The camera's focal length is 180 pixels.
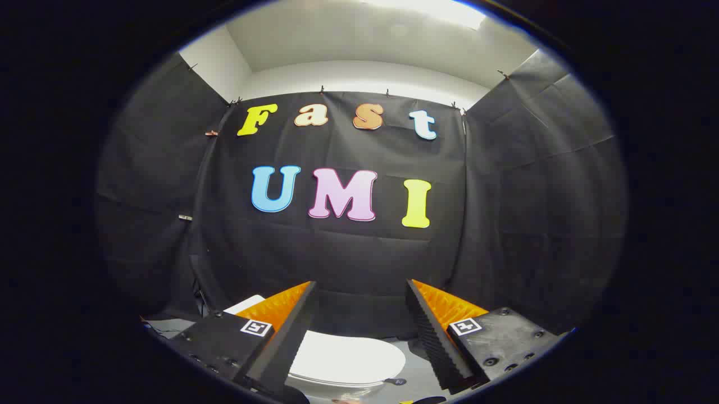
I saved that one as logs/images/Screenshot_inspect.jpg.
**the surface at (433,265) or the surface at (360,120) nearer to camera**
The surface at (433,265)

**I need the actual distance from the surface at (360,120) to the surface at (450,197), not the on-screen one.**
33.1 inches

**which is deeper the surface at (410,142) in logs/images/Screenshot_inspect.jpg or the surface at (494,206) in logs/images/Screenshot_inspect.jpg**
The surface at (410,142) in logs/images/Screenshot_inspect.jpg

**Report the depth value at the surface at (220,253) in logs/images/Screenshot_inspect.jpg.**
35.6 inches

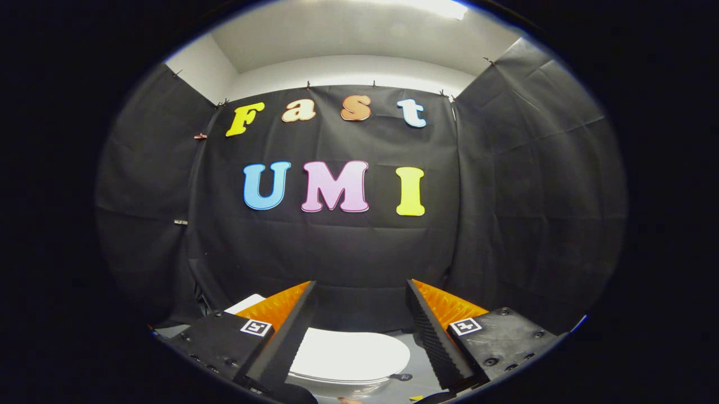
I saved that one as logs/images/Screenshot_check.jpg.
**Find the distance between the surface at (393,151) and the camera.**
40.7 inches

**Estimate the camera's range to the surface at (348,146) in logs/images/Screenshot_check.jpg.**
40.6 inches

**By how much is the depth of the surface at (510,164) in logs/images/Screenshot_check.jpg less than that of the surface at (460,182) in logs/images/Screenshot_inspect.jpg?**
14.7 inches

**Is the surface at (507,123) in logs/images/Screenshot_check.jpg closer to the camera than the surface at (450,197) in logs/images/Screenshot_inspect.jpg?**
Yes

